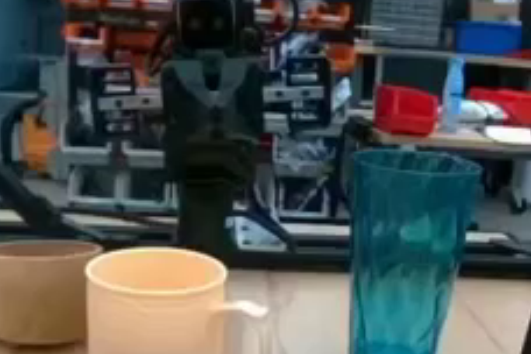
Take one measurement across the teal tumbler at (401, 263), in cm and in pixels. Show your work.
Actual size: about 7.1 cm
Edges: (352, 259), (456, 268)
Apparent size = sqrt((456 - 352)^2 + (268 - 259)^2) = 104 px
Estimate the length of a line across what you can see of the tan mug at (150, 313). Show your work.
Actual size: about 10.4 cm
Edges: (88, 312), (265, 315)
Apparent size = sqrt((265 - 88)^2 + (315 - 312)^2) = 177 px
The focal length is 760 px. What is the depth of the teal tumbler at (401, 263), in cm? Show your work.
Distance = focal length * actual size / apparent size = 760 * 7.1 / 104 = 51.9 cm
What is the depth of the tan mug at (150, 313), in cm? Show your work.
Distance = focal length * actual size / apparent size = 760 * 10.4 / 177 = 44.7 cm
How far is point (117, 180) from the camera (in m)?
2.256
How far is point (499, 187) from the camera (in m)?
4.720
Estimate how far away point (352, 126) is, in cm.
241.4
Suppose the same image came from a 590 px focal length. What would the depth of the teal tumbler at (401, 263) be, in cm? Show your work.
Distance = focal length * actual size / apparent size = 590 * 7.1 / 104 = 40.3 cm
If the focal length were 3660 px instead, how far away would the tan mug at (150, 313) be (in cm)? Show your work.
Distance = focal length * actual size / apparent size = 3660 * 10.4 / 177 = 215.1 cm
